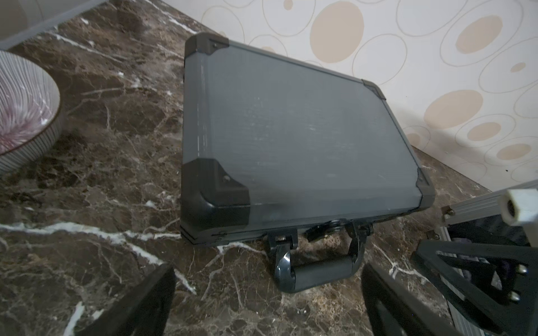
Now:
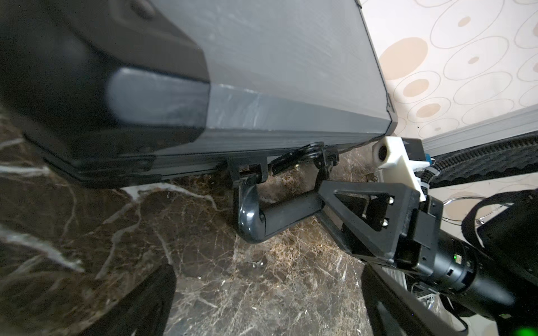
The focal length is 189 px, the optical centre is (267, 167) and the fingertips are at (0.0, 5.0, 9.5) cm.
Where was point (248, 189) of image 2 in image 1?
[283, 253]
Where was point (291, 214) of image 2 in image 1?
[319, 274]
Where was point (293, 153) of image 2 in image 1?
[320, 226]
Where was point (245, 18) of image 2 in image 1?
[273, 161]
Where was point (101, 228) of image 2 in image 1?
[204, 269]
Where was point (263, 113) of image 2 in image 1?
[281, 212]
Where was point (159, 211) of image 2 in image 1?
[233, 261]
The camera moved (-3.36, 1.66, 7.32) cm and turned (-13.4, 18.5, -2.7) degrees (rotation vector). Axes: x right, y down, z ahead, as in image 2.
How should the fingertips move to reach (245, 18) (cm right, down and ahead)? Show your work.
Match in image 1: (273, 161)
Lens distortion: small, but non-square pixels can throw off triangulation
Depth by eye ~ 8.4 cm
Right of the camera ~ -0.9 cm
Down from the camera ~ -6.2 cm
From the fingertips = (right, down, depth) - fingertips = (-0.9, -6.2, 8.4) - (0.0, 5.0, 9.5) = (-0.9, -11.2, -1.1) cm
Would closing now pinch that exact spot? no
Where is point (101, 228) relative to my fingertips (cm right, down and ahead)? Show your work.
Match in image 1: (204, 269)
Lens distortion: small
Without the rotation = (204, 269) rotated by (13.4, -18.5, 2.7) degrees = (131, 225)
Disparity in x = 131 - 101 = 30 px
Pixels from centre = 131 - 267 = -136 px
Depth = (focal length * move right - pixels from centre * move ahead) / disparity = (189 * (-3.36) - (-136) * 7.32) / 30 = (-635.04 - (-995.52)) / 30 = 360.48 / 30 = 12.0 cm
Right of the camera ~ -10.6 cm
Down from the camera ~ 3.6 cm
From the fingertips = (right, down, depth) - fingertips = (-10.6, 3.6, 12.0) - (0.0, 5.0, 9.5) = (-10.6, -1.4, 2.5) cm
Would closing now pinch that exact spot? no
